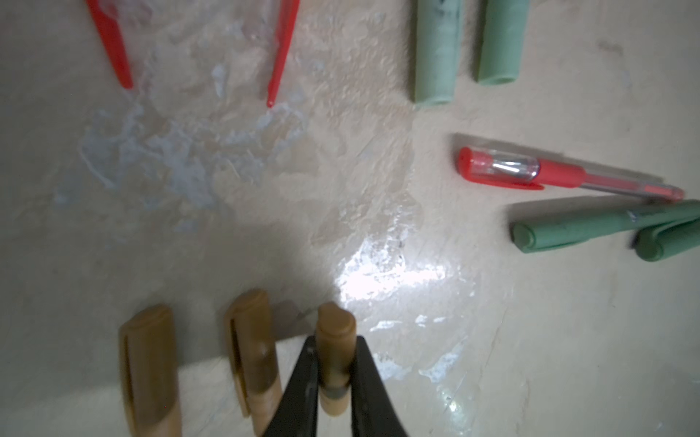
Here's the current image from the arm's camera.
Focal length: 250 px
1. How far do I need to slide sideways to line up with the red pen seen at 492,167, in millimetres?
65 right
2. Distance of the stubby bronze-gold plastic pen cap seen at 147,334 from the gripper fingertips, in millimetres? Digits only.
63
3. For the fingers to point straight at the tan pen seen at 336,326, how much horizontal and vertical travel is needed, in millimetres?
1 right, then 23 up
4. How far does the red pen seen at 492,167 lie from the point of view of this shot, in millimetres? Digits only.
100
